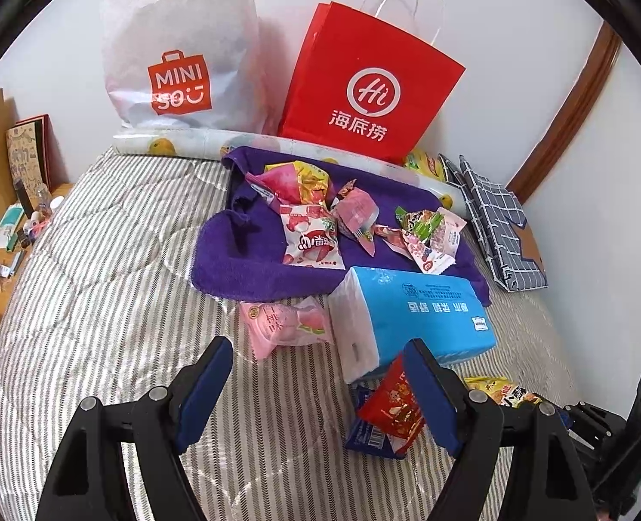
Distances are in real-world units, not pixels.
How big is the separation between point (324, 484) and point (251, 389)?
0.308 feet

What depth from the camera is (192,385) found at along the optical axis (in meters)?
0.073

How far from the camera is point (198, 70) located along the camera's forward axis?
0.830ft

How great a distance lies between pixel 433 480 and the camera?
15.9cm

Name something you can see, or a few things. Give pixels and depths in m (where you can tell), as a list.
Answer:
- red snack packet (392,409): 0.149 m
- cluttered wooden side table (7,245)
- purple towel (235,263): 0.204 m
- yellow snack packet (504,394)
- rolled mat (175,144): 0.302 m
- white plastic bag (180,56)

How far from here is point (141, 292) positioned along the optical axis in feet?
0.632

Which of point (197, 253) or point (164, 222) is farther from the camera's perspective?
point (164, 222)

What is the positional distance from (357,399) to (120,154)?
444 millimetres

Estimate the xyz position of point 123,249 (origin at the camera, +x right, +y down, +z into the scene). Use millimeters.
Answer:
(-197, -13, 211)

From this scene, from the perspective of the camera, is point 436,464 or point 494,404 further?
point 436,464

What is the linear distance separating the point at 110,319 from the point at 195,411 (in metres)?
0.168

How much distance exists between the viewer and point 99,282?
0.180 meters

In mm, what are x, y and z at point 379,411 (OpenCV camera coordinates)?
(38, 97, 147)

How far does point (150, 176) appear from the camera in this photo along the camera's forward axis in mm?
287

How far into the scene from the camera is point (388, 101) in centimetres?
35.5

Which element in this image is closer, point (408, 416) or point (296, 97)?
point (408, 416)

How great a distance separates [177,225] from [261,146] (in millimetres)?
164

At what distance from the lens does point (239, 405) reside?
166 mm
